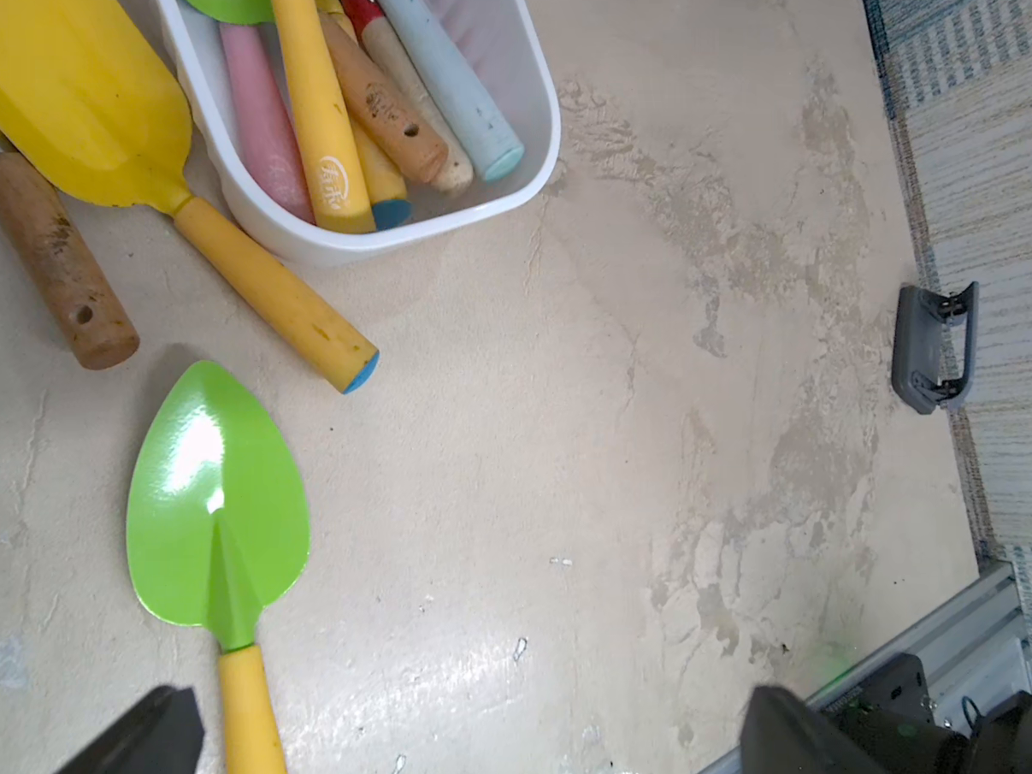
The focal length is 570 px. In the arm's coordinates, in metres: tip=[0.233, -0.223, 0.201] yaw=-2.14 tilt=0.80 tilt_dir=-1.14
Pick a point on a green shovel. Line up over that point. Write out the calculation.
Green shovel: at (216, 504)
Going straight down, the gripper lands at: (273, 583)
Error right in the picture ≈ -0.025 m
Error up in the picture ≈ 0.032 m
Picture right, in the arm's axes = (cos(yaw), sin(yaw)) = (cos(-2.14), sin(-2.14)) = (-0.539, -0.842)
Picture up, in the arm's axes = (-sin(yaw), cos(yaw)) = (0.842, -0.539)
Move = error right × picture right + error up × picture up = -0.025 × (-0.539, -0.842) + 0.032 × (0.842, -0.539) = (0.040, 0.004) m
Goal = tip + move = (0.233, -0.223) + (0.040, 0.004) = (0.273, -0.219) m
Distance to move = √(0.040² + 0.004²) = 0.040 m
Lined up before the move (within 0.02 m)? 0.040 ≥ 0.02, so no
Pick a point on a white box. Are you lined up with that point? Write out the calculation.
White box: at (390, 243)
Going straight down, the gripper lands at: (273, 583)
Error right in the picture ≈ 0.027 m
Error up in the picture ≈ 0.129 m
Picture right, in the arm's axes = (cos(yaw), sin(yaw)) = (cos(-2.14), sin(-2.14)) = (-0.539, -0.842)
Picture up, in the arm's axes = (-sin(yaw), cos(yaw)) = (0.842, -0.539)
Move = error right × picture right + error up × picture up = 0.027 × (-0.539, -0.842) + 0.129 × (0.842, -0.539) = (0.094, -0.092) m
Goal = tip + move = (0.233, -0.223) + (0.094, -0.092) = (0.327, -0.315) m
Distance to move = √(0.094² + (-0.092)²) = 0.132 m
Lined up (within 0.02 m)? 0.132 ≥ 0.02, so no
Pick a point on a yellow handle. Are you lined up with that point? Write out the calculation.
Yellow handle: at (274, 298)
Going straight down, the gripper lands at: (273, 583)
Error right in the picture ≈ -0.010 m
Error up in the picture ≈ 0.114 m
Picture right, in the arm's axes = (cos(yaw), sin(yaw)) = (cos(-2.14), sin(-2.14)) = (-0.539, -0.842)
Picture up, in the arm's axes = (-sin(yaw), cos(yaw)) = (0.842, -0.539)
Move = error right × picture right + error up × picture up = -0.010 × (-0.539, -0.842) + 0.114 × (0.842, -0.539) = (0.101, -0.053) m
Goal = tip + move = (0.233, -0.223) + (0.101, -0.053) = (0.334, -0.276) m
Distance to move = √(0.101² + (-0.053)²) = 0.114 m
Lined up (within 0.02 m)? 0.114 ≥ 0.02, so no
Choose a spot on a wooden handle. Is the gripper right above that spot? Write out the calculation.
Wooden handle: at (58, 263)
Going straight down, the gripper lands at: (273, 583)
Error right in the picture ≈ -0.086 m
Error up in the picture ≈ 0.112 m
Picture right, in the arm's axes = (cos(yaw), sin(yaw)) = (cos(-2.14), sin(-2.14)) = (-0.539, -0.842)
Picture up, in the arm's axes = (-sin(yaw), cos(yaw)) = (0.842, -0.539)
Move = error right × picture right + error up × picture up = -0.086 × (-0.539, -0.842) + 0.112 × (0.842, -0.539) = (0.141, 0.012) m
Goal = tip + move = (0.233, -0.223) + (0.141, 0.012) = (0.374, -0.211) m
Distance to move = √(0.141² + 0.012²) = 0.142 m
Lined up (within 0.02 m)? 0.142 ≥ 0.02, so no
